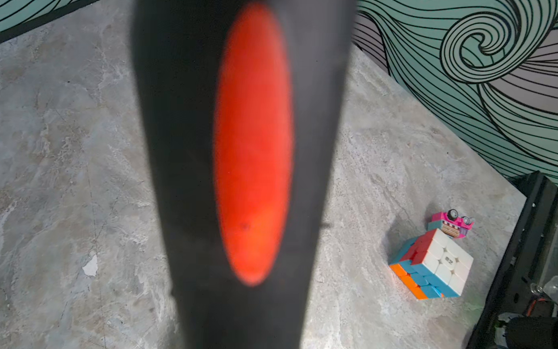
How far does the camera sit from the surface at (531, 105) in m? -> approx. 0.516 meters
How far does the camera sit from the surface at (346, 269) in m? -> approx. 0.355 meters
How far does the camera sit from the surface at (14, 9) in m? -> approx. 0.362 meters
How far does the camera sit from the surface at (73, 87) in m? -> approx. 0.335 meters
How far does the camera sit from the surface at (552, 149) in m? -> approx. 0.530 meters
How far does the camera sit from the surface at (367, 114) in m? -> approx. 0.481 meters
